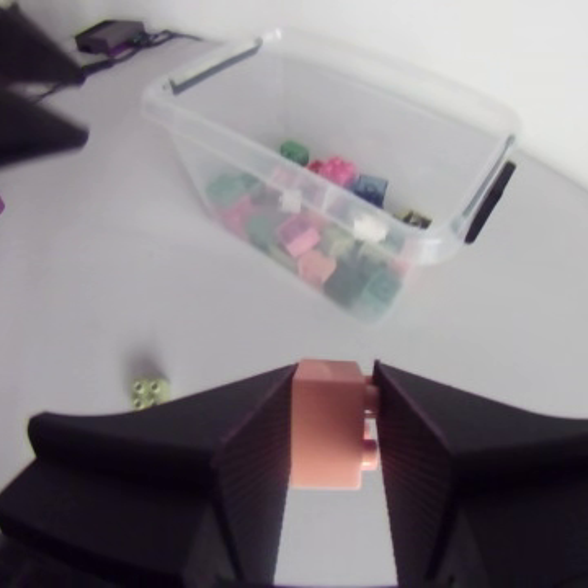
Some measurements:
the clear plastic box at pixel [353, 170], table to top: 7.0 inches
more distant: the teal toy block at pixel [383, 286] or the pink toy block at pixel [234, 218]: The pink toy block
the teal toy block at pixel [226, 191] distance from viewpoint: 12.5 inches
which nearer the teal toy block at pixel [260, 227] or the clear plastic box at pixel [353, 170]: The teal toy block
